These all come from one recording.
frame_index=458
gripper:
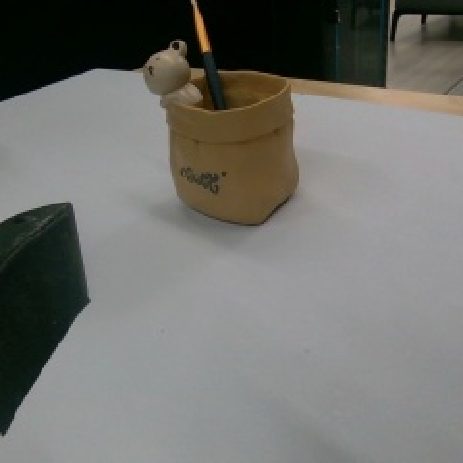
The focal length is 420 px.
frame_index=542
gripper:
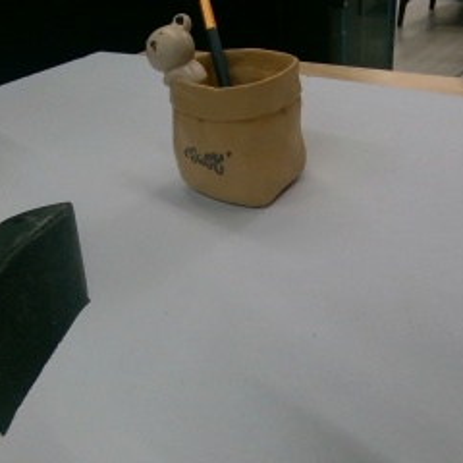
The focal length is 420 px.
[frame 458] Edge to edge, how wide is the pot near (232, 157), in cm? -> 7.5
